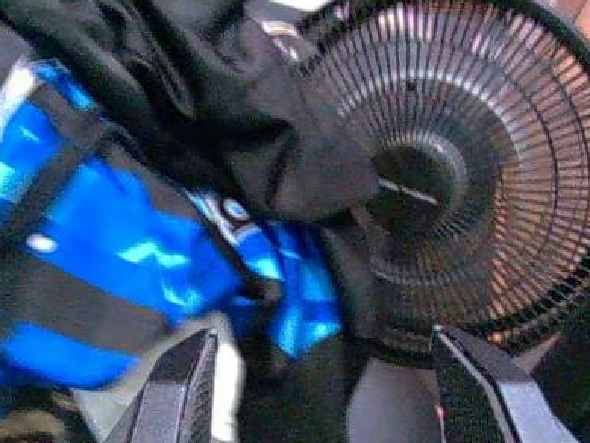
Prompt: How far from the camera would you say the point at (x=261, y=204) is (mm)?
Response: 351 millimetres

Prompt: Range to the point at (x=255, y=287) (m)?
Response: 0.327 metres

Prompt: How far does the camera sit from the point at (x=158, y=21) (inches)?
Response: 12.9 inches

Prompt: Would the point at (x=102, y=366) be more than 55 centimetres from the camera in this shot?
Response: no

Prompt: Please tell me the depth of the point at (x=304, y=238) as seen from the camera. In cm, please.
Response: 38.7 centimetres

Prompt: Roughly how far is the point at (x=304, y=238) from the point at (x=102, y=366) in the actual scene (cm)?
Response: 18.0 centimetres

